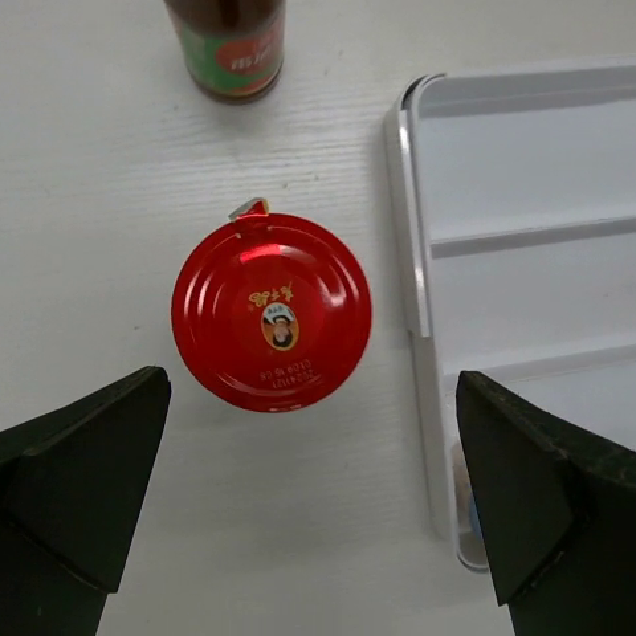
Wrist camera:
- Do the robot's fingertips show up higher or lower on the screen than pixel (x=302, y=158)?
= Lower
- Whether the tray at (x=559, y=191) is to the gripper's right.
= Yes
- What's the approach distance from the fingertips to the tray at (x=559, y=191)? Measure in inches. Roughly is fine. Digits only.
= 7
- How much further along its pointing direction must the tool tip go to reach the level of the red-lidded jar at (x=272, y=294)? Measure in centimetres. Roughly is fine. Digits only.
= 3
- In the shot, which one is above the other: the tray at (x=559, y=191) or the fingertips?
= The tray at (x=559, y=191)
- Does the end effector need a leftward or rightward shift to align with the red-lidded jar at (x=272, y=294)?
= left
